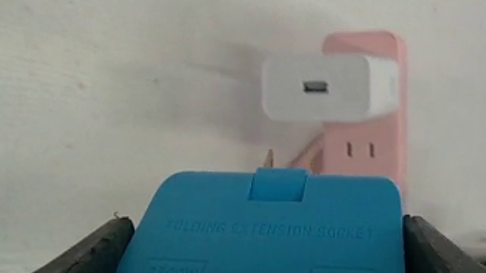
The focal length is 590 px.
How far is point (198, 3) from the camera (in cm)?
33.9
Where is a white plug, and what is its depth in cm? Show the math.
Pixel: (337, 87)
Edges: (262, 88), (398, 88)
Size in the image = 398 - 262 = 136 px
Actual size ≈ 6.7 cm
Depth = focal length * actual size / size in the image = 590 * 6.7 / 136 = 29.1 cm
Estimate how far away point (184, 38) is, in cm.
33.3
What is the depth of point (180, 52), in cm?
33.1
